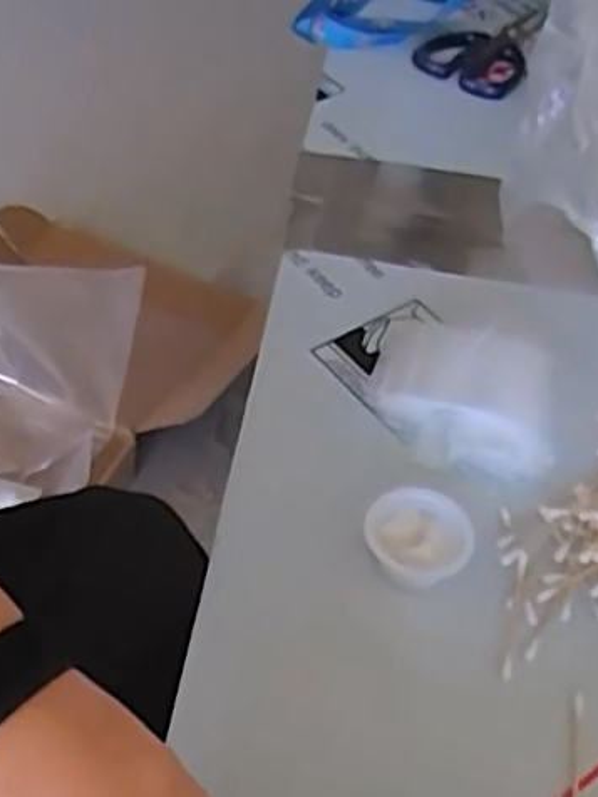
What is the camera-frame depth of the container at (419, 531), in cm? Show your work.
Edges: (364, 538), (474, 538)
Actual span across the line of sight ≈ 5.7 cm
Apparent span = 474 - 364 = 110 px
Focal length ≈ 970 px
Distance from the camera = focal length · actual span / apparent span = 970 · 5.7 / 110 = 50.3 cm
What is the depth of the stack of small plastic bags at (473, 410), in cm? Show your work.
Edges: (369, 394), (551, 394)
Actual span across the line of sight ≈ 11.0 cm
Apparent span = 551 - 369 = 182 px
Distance from the camera = focal length · actual span / apparent span = 970 · 11.0 / 182 = 58.6 cm
